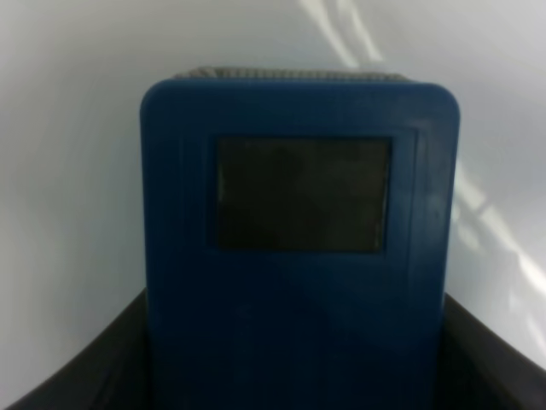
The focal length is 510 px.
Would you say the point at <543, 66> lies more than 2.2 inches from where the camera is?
yes
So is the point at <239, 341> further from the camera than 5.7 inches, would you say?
no
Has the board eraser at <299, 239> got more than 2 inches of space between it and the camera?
yes
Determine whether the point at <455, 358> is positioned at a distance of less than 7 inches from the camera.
yes
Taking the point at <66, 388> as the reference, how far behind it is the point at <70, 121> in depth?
2 inches
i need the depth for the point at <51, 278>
5 inches
